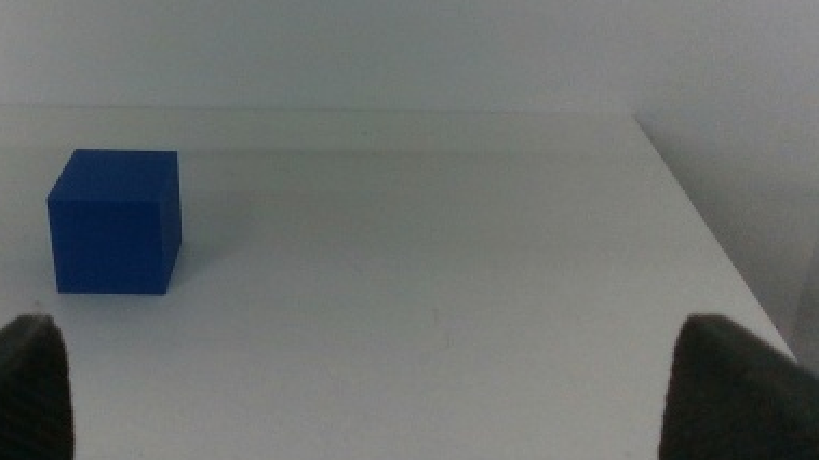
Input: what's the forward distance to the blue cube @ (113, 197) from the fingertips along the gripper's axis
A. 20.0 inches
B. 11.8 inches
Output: B. 11.8 inches
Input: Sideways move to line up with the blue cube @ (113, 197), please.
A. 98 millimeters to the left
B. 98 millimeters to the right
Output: A. 98 millimeters to the left
